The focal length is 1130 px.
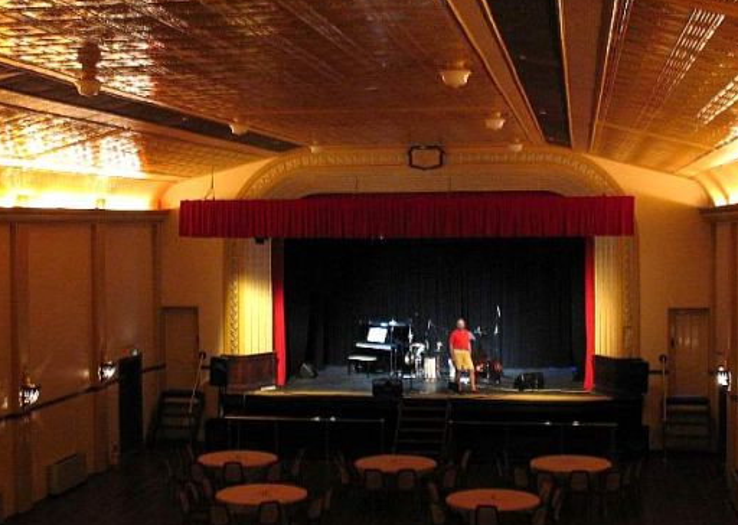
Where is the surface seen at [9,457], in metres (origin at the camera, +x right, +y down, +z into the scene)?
(-5.52, 3.00, 17.51)

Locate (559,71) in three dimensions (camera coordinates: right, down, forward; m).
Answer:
(1.92, -1.92, 11.31)

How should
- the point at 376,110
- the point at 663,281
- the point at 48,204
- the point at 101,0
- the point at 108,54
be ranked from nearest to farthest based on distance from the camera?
1. the point at 101,0
2. the point at 108,54
3. the point at 376,110
4. the point at 48,204
5. the point at 663,281

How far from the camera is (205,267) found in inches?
927

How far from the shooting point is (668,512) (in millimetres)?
17368

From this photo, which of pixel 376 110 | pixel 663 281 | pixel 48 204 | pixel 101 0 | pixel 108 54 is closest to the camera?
pixel 101 0

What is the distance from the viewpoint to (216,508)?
14.7 m

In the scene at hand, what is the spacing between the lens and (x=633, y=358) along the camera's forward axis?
21849 millimetres

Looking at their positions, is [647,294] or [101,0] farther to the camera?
[647,294]

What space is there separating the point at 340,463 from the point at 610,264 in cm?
745

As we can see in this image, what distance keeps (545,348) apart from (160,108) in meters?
14.3

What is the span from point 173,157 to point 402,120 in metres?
4.66

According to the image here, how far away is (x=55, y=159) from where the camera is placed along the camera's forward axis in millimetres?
17236

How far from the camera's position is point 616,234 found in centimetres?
1899

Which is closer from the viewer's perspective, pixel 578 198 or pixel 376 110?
pixel 376 110

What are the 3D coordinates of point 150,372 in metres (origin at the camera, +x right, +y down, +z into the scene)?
(-4.45, 2.25, 23.19)

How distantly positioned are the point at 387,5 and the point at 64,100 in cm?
565

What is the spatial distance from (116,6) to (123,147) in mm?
9165

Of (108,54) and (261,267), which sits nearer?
(108,54)

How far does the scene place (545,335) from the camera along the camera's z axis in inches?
1038

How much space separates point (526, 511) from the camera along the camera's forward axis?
15.0m

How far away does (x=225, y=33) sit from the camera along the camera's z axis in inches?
384

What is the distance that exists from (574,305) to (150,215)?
9.54m
